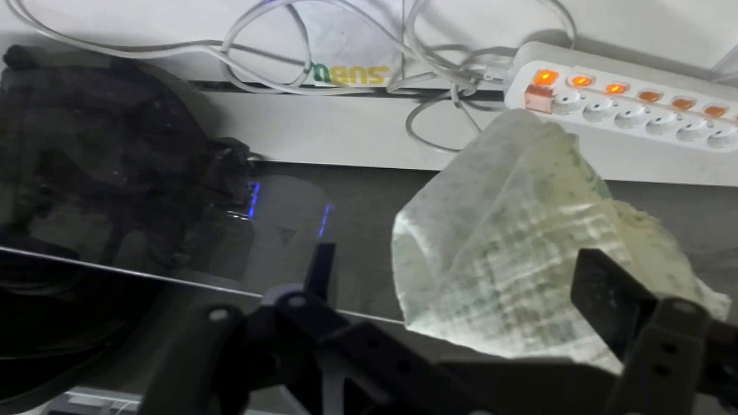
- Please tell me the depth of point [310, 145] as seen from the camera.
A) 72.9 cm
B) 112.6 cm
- A
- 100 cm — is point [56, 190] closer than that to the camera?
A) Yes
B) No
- A
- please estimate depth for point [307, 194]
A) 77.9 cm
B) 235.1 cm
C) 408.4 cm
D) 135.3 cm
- A
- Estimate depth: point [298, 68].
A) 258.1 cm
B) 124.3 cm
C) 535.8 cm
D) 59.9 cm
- D
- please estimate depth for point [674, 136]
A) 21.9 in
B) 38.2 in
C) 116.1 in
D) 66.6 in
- A
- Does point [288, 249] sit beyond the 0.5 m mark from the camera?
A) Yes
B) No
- A
